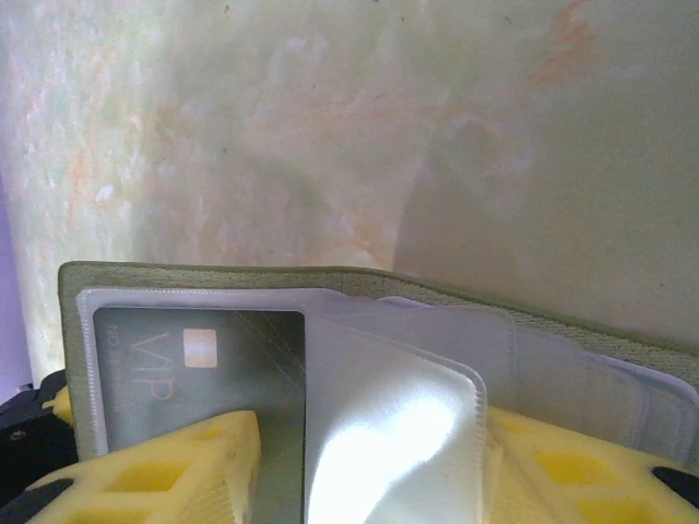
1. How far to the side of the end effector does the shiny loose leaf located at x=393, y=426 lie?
0.7 cm right, more or less.
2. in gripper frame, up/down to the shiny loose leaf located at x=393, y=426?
It's 0.3 cm up.
